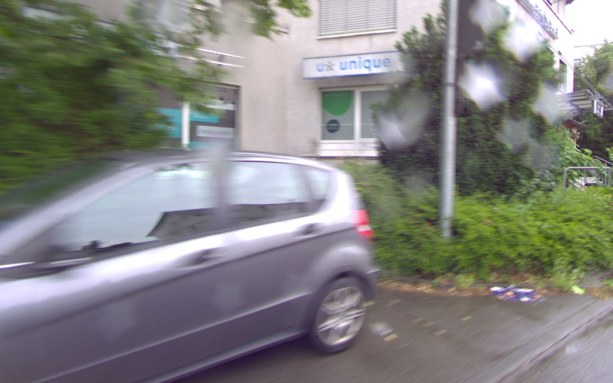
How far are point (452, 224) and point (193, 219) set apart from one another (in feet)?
11.2

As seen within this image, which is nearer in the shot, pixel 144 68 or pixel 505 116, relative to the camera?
pixel 144 68

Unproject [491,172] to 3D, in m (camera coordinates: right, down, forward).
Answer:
(3.06, -0.30, 6.44)

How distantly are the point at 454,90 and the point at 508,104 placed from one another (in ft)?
2.95

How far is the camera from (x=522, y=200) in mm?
6403

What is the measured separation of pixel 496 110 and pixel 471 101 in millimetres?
404

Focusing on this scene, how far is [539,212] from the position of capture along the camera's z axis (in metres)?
5.84

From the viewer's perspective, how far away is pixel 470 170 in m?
6.28

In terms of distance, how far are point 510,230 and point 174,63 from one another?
4.67 meters

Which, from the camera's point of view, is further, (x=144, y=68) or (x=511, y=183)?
(x=511, y=183)

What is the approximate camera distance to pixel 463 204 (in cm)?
562

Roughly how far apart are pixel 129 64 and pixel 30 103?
105 centimetres

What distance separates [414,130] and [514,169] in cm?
174

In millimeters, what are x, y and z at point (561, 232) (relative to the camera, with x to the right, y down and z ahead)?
(3502, 547, 5352)

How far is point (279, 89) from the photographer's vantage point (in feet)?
40.7

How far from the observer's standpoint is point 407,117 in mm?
6852

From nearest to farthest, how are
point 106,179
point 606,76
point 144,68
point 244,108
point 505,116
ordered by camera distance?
point 106,179, point 144,68, point 505,116, point 244,108, point 606,76

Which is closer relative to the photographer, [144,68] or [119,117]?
[144,68]

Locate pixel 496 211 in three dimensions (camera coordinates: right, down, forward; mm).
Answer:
(2770, 281, 5703)

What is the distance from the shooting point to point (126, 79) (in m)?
4.49

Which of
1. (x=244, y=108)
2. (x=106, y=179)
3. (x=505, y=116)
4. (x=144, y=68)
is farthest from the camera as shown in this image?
(x=244, y=108)

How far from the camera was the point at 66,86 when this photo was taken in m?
5.04

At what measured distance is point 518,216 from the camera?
5.44 m
